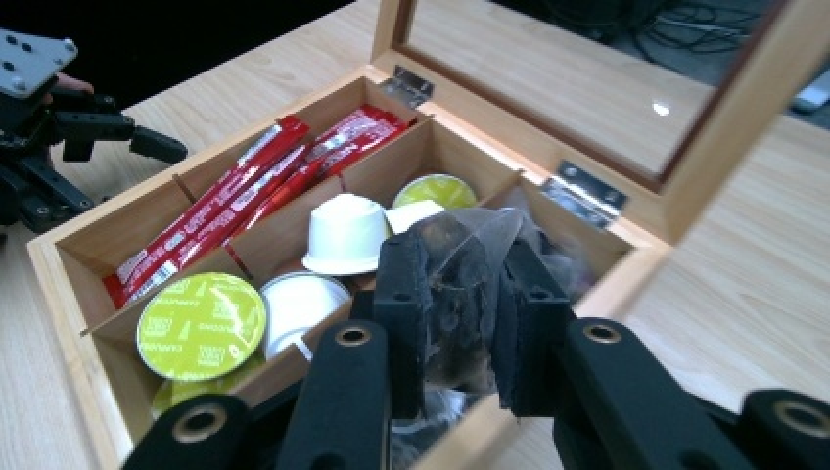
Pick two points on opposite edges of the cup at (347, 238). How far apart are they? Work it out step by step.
Actual size ≈ 4.3 cm
Edges: (340, 275), (356, 194)
Size in the image = √((356 - 340)² + (275 - 194)²) = 83 px
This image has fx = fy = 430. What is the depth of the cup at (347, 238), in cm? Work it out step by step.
Depth = focal length × actual size / size in the image = 430 × 4.3 / 83 = 22.3 cm
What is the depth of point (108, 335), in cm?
19.3
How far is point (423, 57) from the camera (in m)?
0.273
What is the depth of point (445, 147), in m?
0.262
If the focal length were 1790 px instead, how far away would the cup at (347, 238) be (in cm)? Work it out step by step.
Depth = focal length × actual size / size in the image = 1790 × 4.3 / 83 = 92.7 cm
